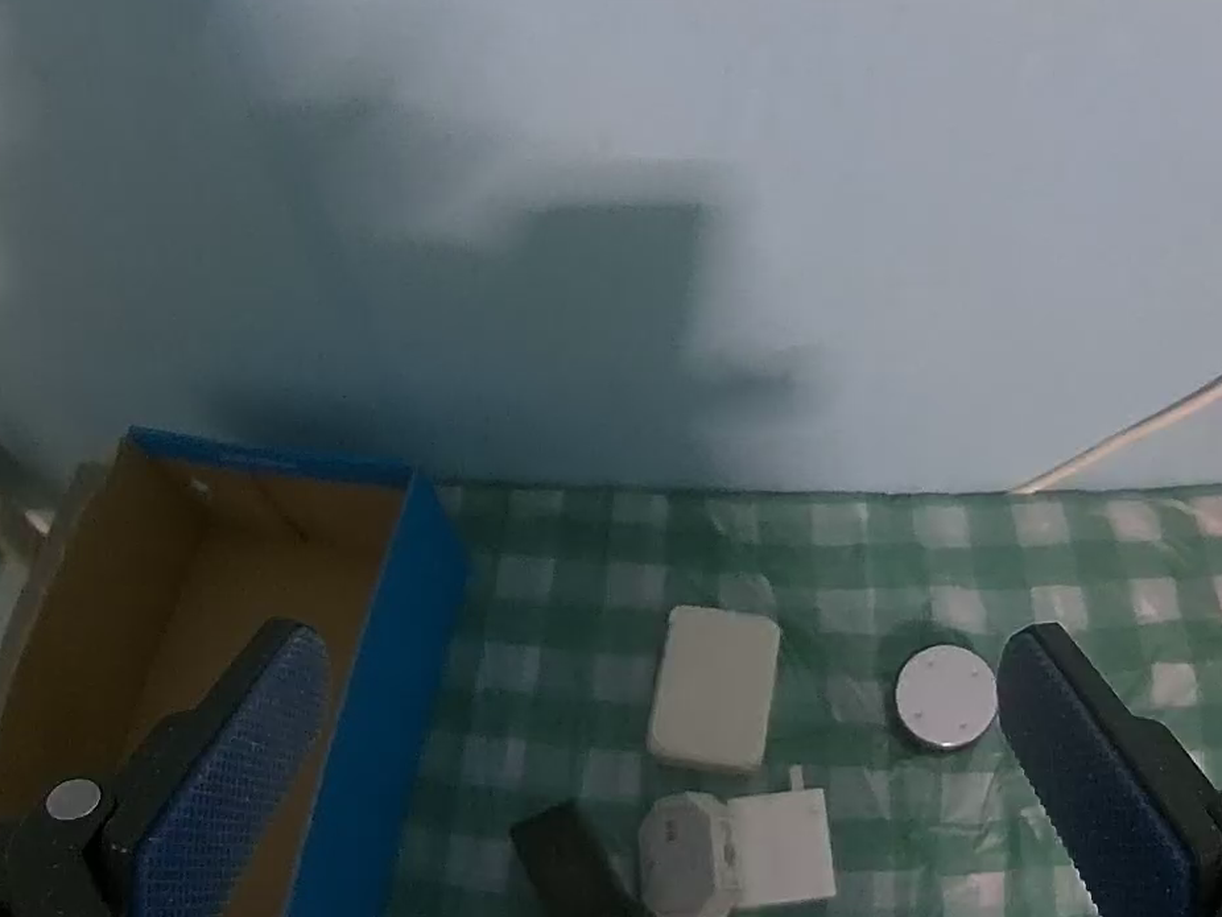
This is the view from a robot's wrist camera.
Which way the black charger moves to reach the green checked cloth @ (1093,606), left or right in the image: right.
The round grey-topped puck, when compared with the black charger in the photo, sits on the right.
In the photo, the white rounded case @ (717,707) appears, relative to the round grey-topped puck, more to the left.
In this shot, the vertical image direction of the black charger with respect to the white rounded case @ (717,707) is down.
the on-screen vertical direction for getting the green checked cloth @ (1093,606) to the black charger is down
